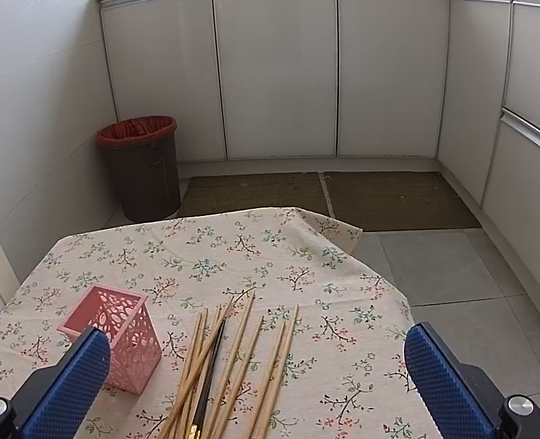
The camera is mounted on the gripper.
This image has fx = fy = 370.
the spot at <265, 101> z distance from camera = 122.8 cm
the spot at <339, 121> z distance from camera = 126.5 cm
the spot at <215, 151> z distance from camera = 133.6 cm
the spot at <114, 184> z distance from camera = 112.3 cm
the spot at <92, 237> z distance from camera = 63.8 cm
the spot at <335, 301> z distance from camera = 49.2 cm
